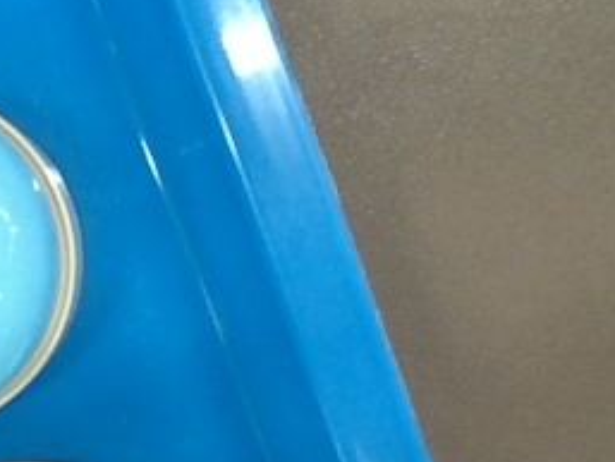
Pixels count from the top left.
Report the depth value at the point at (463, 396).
18.9 centimeters.
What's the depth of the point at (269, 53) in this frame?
15.1 centimeters.
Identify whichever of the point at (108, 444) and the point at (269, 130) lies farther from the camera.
The point at (108, 444).
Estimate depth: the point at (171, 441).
17.8 centimeters.
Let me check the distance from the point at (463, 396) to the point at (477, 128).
5.2 centimeters.
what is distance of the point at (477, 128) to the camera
19.0 centimeters.
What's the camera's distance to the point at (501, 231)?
19.1 centimeters.
